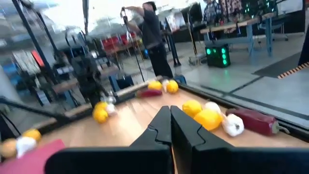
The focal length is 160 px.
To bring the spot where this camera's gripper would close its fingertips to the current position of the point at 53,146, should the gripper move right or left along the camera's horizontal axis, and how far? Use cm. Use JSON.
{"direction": "left", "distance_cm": 29.0}

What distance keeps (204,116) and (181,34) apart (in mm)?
5028

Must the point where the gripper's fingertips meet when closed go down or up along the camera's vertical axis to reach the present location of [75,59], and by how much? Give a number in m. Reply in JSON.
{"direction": "up", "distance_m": 0.113}

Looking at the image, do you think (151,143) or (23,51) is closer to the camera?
(151,143)

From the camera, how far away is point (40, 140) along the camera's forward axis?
0.62 metres

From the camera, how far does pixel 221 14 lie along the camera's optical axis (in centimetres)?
357.3

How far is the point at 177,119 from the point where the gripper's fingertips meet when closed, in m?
0.03

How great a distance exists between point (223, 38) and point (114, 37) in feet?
8.54

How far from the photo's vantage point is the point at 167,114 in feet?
0.29

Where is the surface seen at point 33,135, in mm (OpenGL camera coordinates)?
(-469, -185, -606)

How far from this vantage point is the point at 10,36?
3.40 meters

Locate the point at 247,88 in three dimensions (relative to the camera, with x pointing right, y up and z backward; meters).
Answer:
(1.377, -0.019, -2.309)

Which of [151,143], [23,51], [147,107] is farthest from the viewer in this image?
[23,51]

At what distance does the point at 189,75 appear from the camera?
356.4cm

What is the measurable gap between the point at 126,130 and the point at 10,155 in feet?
1.42

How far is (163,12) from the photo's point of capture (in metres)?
4.15

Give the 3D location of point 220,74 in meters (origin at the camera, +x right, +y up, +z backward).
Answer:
(1.337, 0.264, -3.144)

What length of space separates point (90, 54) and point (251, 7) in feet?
12.01

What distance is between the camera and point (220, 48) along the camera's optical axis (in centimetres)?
337.5

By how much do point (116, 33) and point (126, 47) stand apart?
0.39 metres

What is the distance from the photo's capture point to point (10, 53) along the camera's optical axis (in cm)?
344.0

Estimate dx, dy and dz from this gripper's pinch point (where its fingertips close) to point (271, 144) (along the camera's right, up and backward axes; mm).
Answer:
(219, -94, -197)

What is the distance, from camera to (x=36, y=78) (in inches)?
83.42

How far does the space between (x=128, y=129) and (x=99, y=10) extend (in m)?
3.85

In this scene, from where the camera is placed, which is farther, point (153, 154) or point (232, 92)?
point (232, 92)

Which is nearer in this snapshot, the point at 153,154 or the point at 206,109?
the point at 153,154

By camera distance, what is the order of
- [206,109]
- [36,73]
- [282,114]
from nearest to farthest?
[206,109]
[282,114]
[36,73]
